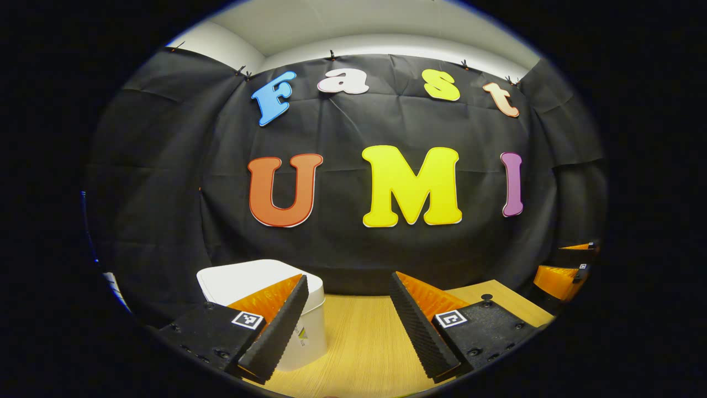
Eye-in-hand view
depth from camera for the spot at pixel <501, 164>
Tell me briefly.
Depth: 49.6 centimeters.
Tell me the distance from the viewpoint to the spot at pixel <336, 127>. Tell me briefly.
The depth is 59.7 centimeters.
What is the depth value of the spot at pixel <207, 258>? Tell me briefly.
Approximately 54.1 centimeters.
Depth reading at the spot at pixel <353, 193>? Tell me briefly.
Looks like 57.1 centimeters.
